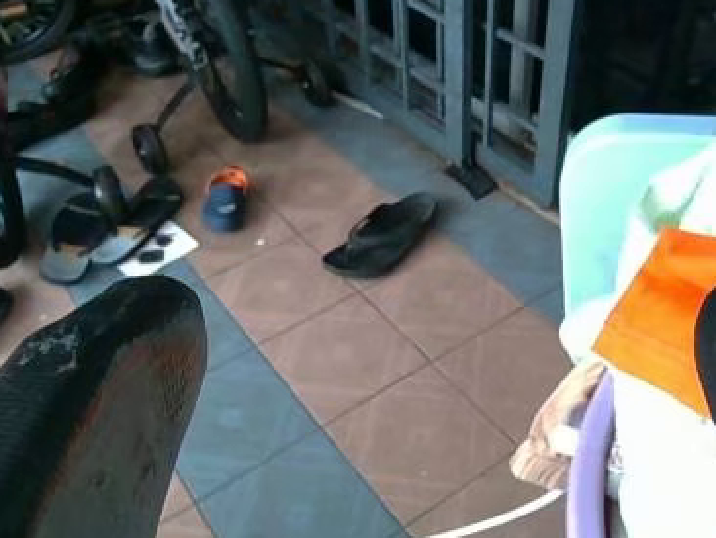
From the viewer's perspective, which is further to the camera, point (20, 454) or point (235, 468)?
point (235, 468)

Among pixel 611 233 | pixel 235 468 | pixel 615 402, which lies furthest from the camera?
pixel 235 468

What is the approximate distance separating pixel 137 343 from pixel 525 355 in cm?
106.6

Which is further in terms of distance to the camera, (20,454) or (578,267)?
(578,267)

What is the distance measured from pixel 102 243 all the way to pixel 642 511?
1.193 meters

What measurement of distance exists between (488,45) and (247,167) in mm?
498

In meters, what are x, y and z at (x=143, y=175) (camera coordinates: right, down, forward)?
(-0.384, -0.170, 1.467)

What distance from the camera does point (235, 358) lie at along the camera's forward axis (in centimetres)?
118.5

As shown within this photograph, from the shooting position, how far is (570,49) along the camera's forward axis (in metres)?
1.096

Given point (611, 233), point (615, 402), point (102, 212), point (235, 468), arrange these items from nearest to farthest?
1. point (615, 402)
2. point (611, 233)
3. point (235, 468)
4. point (102, 212)

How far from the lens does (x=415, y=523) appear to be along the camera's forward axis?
967 millimetres

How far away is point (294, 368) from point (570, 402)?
2.665 ft

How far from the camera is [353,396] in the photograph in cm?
111.1

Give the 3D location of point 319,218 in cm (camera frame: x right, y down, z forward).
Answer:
(-6.2, -8.6, 135.8)

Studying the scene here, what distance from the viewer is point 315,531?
99.9cm

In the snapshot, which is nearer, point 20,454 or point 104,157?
point 20,454

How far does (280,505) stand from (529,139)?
68.8 cm

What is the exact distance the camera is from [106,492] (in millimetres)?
73

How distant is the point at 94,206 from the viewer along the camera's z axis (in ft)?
4.514

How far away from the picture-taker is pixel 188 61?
4.774ft

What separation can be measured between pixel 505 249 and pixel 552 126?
0.681ft

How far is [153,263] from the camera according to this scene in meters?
1.322

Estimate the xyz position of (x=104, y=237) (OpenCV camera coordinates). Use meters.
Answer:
(-0.417, -0.052, 1.347)
